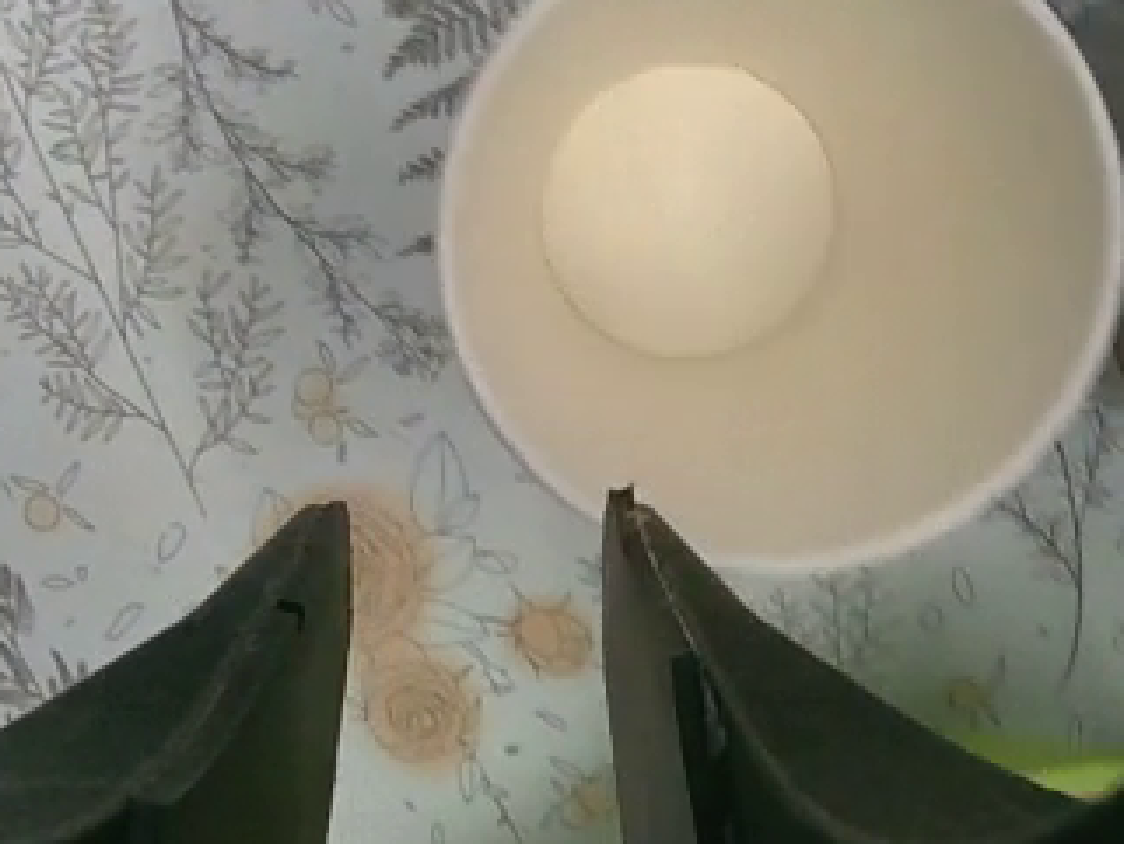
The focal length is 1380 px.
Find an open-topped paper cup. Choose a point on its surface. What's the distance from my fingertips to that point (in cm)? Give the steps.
Where the fingertips would meet: at (475, 536), depth ≈ 14.9 cm
Open-topped paper cup: at (786, 187), depth ≈ 28.5 cm
Forward = object depth − fingertip depth = 28.5 − 14.9 = 13.6 cm
Right of the fingertips ≈ 6.3 cm
Down from the fingertips ≈ -5.5 cm
Distance = √(forward² + right² + down²) = √(13.6² + 6.3² + (-5.5)²) = 16.0 cm
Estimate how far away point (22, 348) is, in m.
0.34
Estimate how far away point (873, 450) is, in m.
0.20
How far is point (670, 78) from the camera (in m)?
0.28
